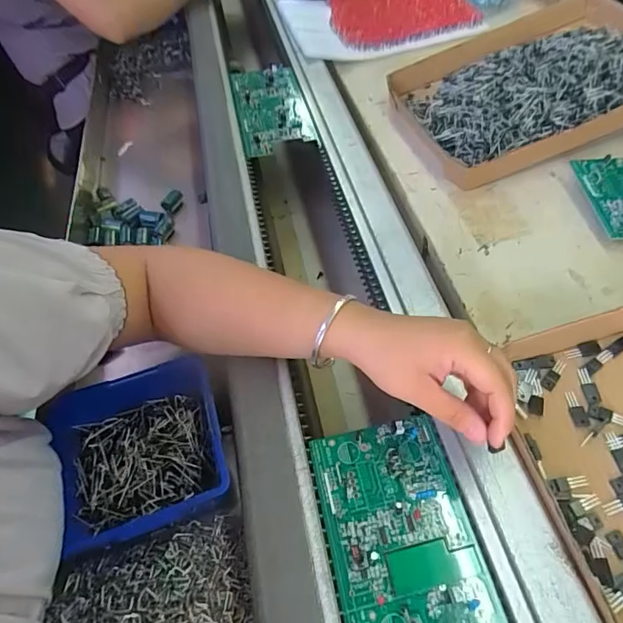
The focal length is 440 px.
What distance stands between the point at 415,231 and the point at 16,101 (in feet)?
3.323

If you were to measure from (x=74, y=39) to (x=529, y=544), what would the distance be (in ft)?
3.613

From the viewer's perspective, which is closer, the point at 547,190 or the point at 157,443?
the point at 157,443

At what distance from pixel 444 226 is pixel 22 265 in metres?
0.381

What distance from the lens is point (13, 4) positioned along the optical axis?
0.857 metres

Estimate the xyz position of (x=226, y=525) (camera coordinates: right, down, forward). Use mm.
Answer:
(-65, 165, 347)

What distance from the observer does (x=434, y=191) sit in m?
0.506

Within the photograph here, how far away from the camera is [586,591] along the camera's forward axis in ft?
0.839

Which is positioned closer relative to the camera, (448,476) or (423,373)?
(423,373)

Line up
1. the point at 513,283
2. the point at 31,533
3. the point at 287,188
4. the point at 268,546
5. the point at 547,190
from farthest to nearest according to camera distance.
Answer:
the point at 287,188
the point at 547,190
the point at 513,283
the point at 268,546
the point at 31,533

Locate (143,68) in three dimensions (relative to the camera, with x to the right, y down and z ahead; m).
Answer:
(-0.313, -0.457, 0.851)

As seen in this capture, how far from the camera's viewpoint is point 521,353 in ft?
1.145

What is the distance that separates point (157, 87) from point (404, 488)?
32.73 inches

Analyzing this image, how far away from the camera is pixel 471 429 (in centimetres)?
26.6

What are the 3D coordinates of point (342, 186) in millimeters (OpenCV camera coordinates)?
(36, -143, 505)

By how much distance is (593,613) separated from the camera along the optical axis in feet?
0.819

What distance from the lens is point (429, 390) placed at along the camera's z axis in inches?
10.80

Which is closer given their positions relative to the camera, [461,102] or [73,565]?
[73,565]

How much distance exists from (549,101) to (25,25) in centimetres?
95.9

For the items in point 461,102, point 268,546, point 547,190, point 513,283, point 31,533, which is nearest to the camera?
point 31,533

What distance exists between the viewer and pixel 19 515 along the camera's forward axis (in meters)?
0.250

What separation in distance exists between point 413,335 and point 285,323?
0.323 ft

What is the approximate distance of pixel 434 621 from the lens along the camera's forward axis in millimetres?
262
